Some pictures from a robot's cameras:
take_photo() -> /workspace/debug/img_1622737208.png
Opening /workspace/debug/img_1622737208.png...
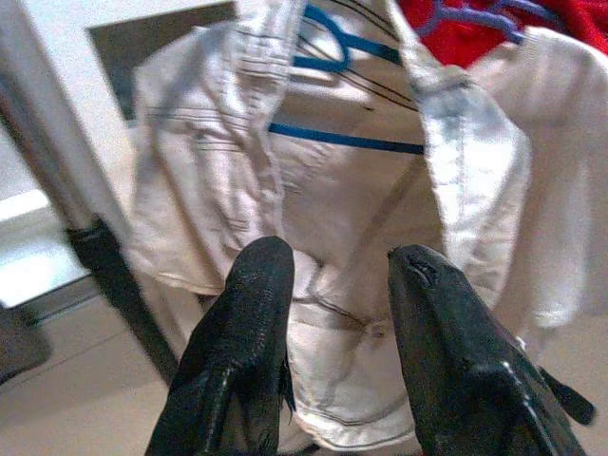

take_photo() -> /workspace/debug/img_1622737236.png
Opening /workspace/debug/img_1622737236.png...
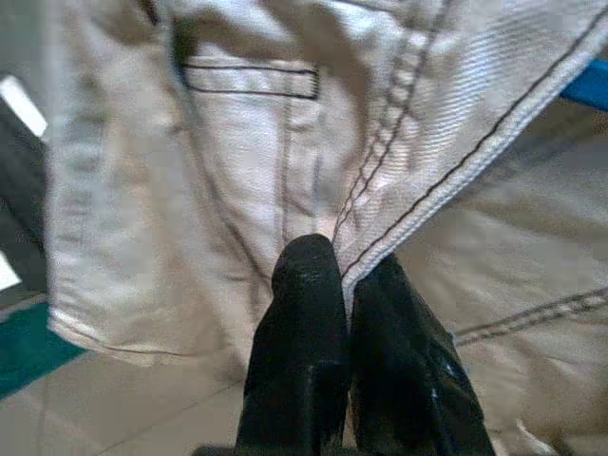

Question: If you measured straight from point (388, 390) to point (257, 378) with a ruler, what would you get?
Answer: 2.1 centimetres.

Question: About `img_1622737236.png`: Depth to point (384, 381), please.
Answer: 6.2 centimetres.

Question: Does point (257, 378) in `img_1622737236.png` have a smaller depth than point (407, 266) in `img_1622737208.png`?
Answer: Yes.

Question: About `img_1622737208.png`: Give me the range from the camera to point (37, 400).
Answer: 85.7 centimetres.

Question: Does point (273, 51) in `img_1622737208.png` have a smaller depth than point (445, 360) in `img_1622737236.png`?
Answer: No.

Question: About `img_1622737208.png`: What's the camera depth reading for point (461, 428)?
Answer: 6.3 centimetres.

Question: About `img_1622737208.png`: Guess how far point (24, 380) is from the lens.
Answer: 87.5 centimetres.

